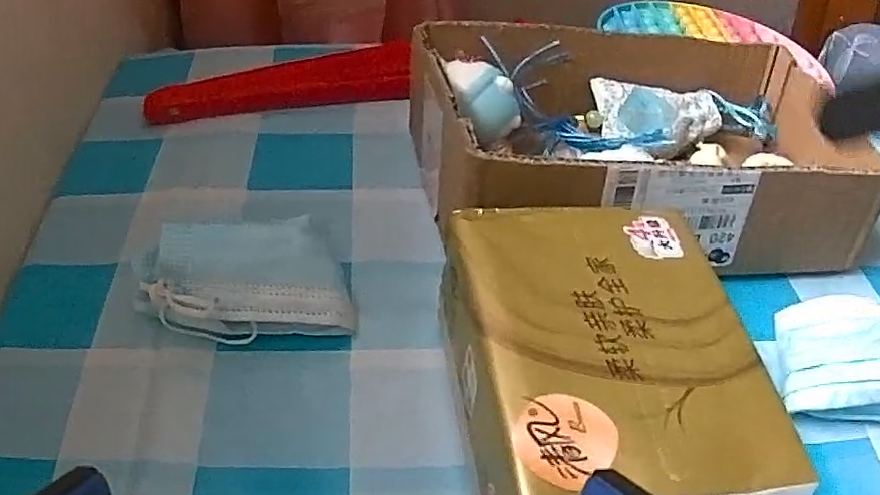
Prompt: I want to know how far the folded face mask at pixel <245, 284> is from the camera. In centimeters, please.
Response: 29.7 cm.

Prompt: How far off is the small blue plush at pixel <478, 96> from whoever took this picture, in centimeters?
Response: 36.0 cm.

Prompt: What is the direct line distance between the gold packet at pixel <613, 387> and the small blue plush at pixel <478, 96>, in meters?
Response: 0.198 m.

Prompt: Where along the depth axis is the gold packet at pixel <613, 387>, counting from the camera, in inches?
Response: 8.2 in.

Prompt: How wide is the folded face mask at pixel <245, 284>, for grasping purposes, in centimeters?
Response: 5.1 cm.

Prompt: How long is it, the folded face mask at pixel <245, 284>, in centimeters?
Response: 8.8 cm.

